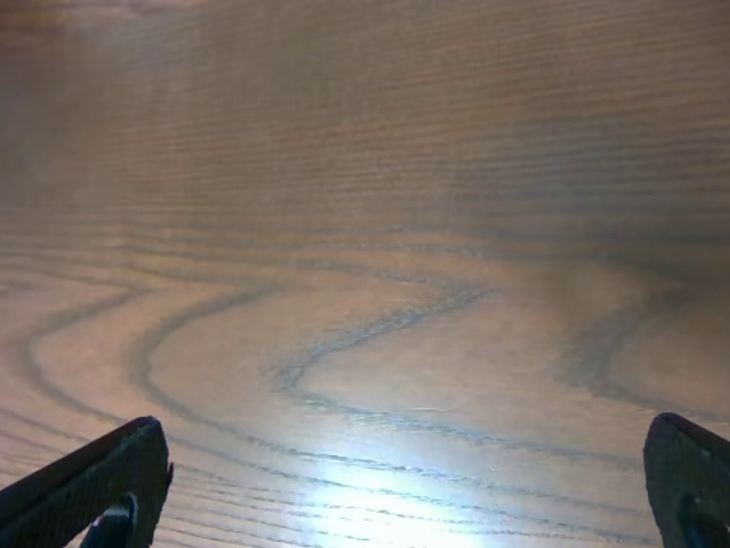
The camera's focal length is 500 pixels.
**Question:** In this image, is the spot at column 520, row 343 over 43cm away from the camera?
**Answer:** No.

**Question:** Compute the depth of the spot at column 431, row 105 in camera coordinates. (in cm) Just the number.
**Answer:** 23.9

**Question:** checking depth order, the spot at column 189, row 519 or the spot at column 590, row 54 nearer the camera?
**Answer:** spot at column 590, row 54

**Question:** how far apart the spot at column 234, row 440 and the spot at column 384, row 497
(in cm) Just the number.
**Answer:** 8.3

